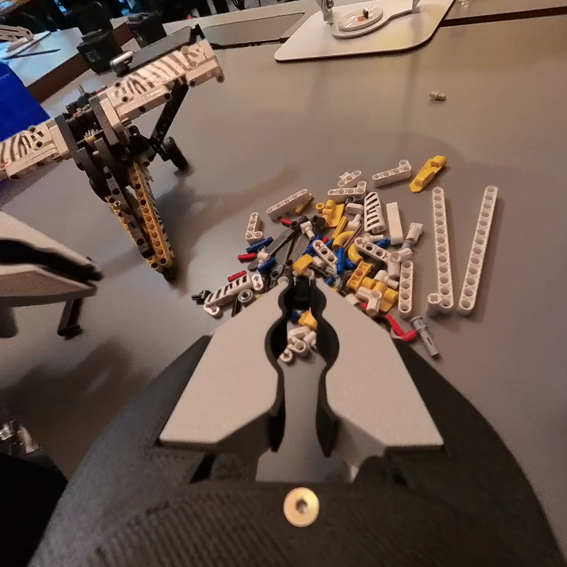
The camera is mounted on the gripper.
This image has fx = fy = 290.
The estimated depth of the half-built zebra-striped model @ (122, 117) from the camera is 266 mm.
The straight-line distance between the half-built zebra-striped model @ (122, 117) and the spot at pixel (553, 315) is 341 mm.
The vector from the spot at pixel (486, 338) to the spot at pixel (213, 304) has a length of 178 mm.
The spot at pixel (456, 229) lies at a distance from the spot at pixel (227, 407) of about 197 mm.
